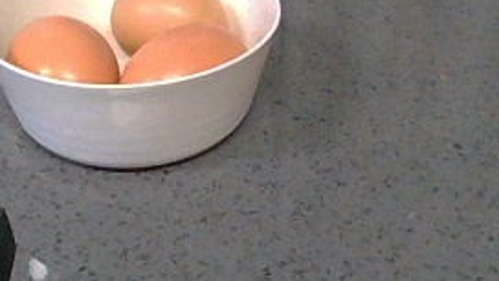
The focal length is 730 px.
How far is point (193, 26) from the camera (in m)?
0.282
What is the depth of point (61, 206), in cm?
25.8
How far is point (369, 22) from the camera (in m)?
0.384
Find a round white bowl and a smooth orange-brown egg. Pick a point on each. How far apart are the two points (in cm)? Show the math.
Round white bowl: at (147, 123), depth ≈ 25.2 cm
Smooth orange-brown egg: at (57, 46), depth ≈ 26.8 cm
Gap in the image plane ≈ 4.4 cm
Depth gap = 26.8 − 25.2 = 1.6 cm
Straight-line distance = √(gap in the image plane² + depth gap²) = √(4.4² + 1.6²) = 4.7 cm
